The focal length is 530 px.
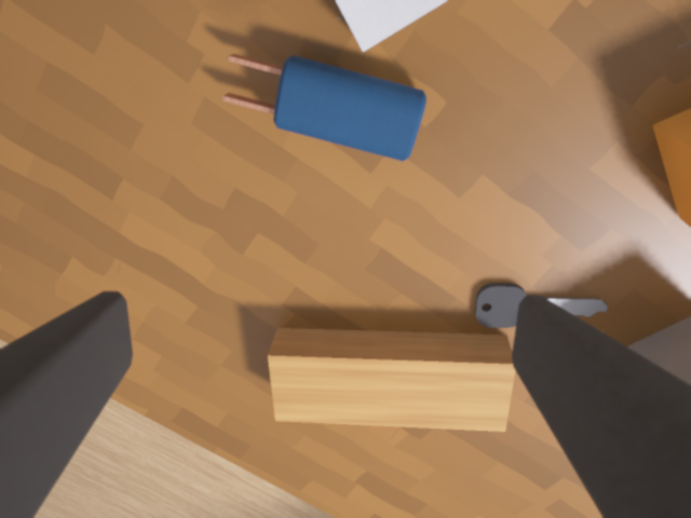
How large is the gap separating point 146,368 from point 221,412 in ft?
0.136

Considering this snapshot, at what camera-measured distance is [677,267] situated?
19.9 cm

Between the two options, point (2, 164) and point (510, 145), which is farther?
point (2, 164)

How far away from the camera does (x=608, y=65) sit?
0.552ft

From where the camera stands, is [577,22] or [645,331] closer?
[577,22]

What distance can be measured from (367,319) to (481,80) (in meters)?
0.104

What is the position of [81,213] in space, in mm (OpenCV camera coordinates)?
(-105, -18, 210)

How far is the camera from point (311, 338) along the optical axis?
0.724 ft

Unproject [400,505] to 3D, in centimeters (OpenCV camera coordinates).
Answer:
(2.8, 12.8, 27.5)

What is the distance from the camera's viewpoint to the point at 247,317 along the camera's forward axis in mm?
227

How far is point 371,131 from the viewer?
6.59 inches

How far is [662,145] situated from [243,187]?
14.5 centimetres

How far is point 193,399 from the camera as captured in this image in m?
0.252

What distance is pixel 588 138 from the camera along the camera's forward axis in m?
0.179

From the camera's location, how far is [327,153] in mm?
190

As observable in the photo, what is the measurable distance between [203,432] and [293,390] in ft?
0.238

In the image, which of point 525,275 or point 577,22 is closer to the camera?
point 577,22

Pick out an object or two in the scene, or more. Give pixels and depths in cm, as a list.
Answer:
- plug (340,106): 16.5 cm
- key (510,298): 20.7 cm
- block (392,378): 21.1 cm
